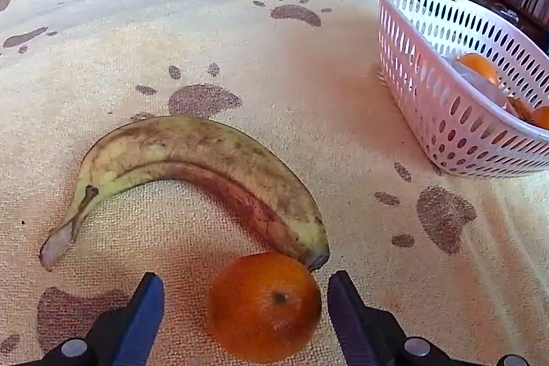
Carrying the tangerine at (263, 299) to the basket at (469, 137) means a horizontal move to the right in the frame.
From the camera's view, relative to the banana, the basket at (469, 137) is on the right.
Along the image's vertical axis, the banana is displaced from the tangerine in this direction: up.
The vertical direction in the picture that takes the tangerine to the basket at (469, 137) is up.
